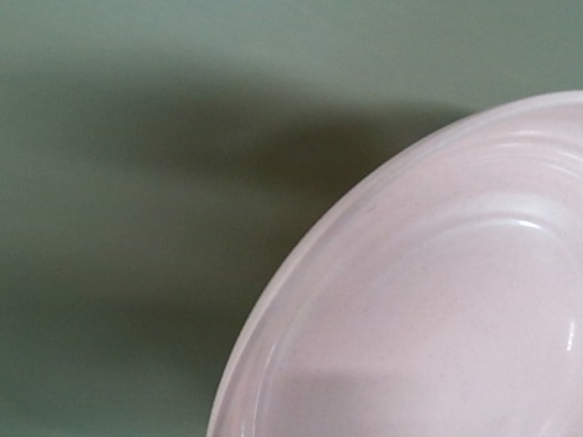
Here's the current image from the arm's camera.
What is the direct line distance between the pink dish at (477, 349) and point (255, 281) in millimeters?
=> 109 millimeters
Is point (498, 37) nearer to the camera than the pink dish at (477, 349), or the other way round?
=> the pink dish at (477, 349)
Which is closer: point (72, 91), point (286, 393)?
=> point (286, 393)
